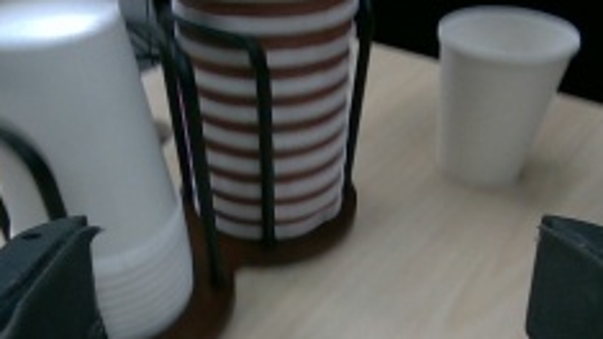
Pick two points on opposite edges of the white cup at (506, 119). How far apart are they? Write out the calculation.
Real span ≈ 11.0 cm
Endpoints: (505, 184), (510, 6)
Span in pixels = √((510 - 505)² + (184 - 6)²) = 178 px
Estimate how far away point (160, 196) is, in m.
0.23
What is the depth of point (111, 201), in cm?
21.0
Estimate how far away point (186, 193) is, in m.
0.33
